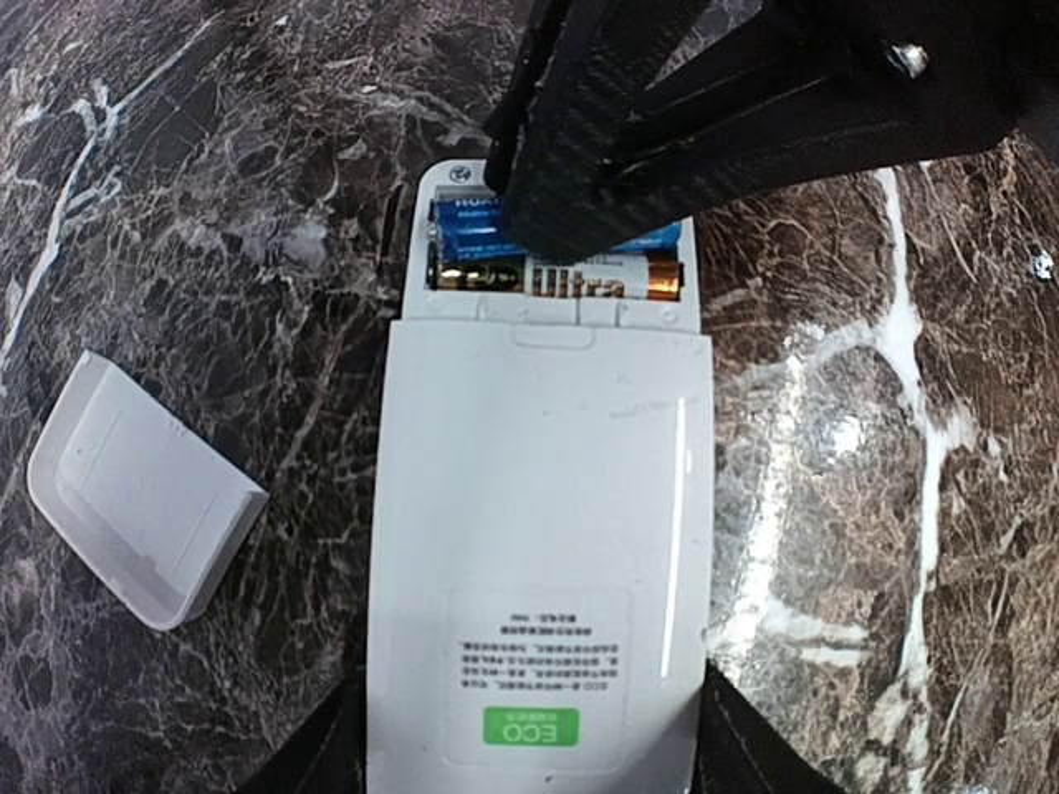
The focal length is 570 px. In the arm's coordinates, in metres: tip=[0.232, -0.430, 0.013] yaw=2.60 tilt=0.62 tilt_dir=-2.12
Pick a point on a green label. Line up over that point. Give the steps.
Green label: at (508, 727)
Where the gripper would land: (528, 699)
Offset right in the picture ≈ -0.003 m
Offset up in the picture ≈ 0.001 m
Picture right, in the arm's axes = (cos(yaw), sin(yaw)) = (cos(2.60), sin(2.60)) = (-0.857, 0.516)
Picture up, in the arm's axes = (-sin(yaw), cos(yaw)) = (-0.516, -0.857)
Move = offset right * picture right + offset up * picture up = -0.003 * (-0.857, 0.516) + 0.001 * (-0.516, -0.857) = (0.002, -0.002) m
Goal = tip + move = (0.232, -0.430) + (0.002, -0.002) = (0.234, -0.432) m
Distance to move = sqrt(0.002^2 + (-0.002)^2) = 0.003 m
Lined up before moving (within 0.02 m)? 0.003 < 0.02, so yes
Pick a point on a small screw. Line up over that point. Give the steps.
Small screw: at (905, 57)
Where the gripper would land: (528, 699)
Offset right in the picture ≈ 0.051 m
Offset up in the picture ≈ 0.086 m
Picture right, in the arm's axes = (cos(yaw), sin(yaw)) = (cos(2.60), sin(2.60)) = (-0.857, 0.516)
Picture up, in the arm's axes = (-sin(yaw), cos(yaw)) = (-0.516, -0.857)
Move = offset right * picture right + offset up * picture up = 0.051 * (-0.857, 0.516) + 0.086 * (-0.516, -0.857) = (-0.088, -0.047) m
Goal = tip + move = (0.232, -0.430) + (-0.088, -0.047) = (0.144, -0.477) m
Distance to move = sqrt((-0.088)^2 + (-0.047)^2) = 0.100 m
Lined up before moving (within 0.02 m)? 0.100 >= 0.02, so no
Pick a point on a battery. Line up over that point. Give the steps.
Battery: at (637, 277)
Where the gripper would land: (528, 699)
Offset right in the picture ≈ 0.021 m
Offset up in the picture ≈ 0.073 m
Picture right, in the arm's axes = (cos(yaw), sin(yaw)) = (cos(2.60), sin(2.60)) = (-0.857, 0.516)
Picture up, in the arm's axes = (-sin(yaw), cos(yaw)) = (-0.516, -0.857)
Move = offset right * picture right + offset up * picture up = 0.021 * (-0.857, 0.516) + 0.073 * (-0.516, -0.857) = (-0.056, -0.052) m
Goal = tip + move = (0.232, -0.430) + (-0.056, -0.052) = (0.176, -0.482) m
Distance to move = sqrt((-0.056)^2 + (-0.052)^2) = 0.076 m
Lined up before moving (within 0.02 m)? 0.076 >= 0.02, so no
